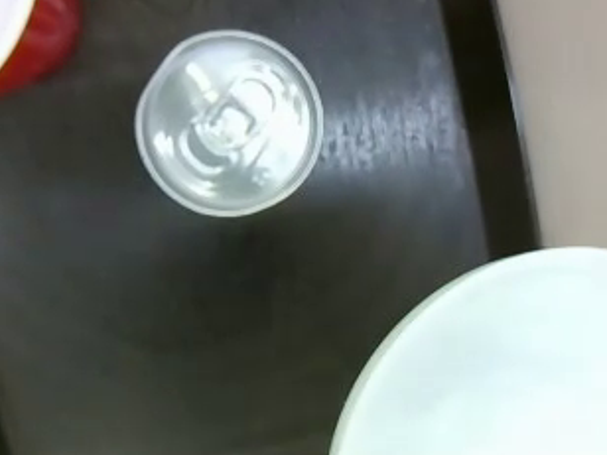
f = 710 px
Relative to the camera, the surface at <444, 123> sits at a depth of 31.3 cm.
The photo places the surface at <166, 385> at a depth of 32.5 cm.
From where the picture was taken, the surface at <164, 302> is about 31.9 cm away.
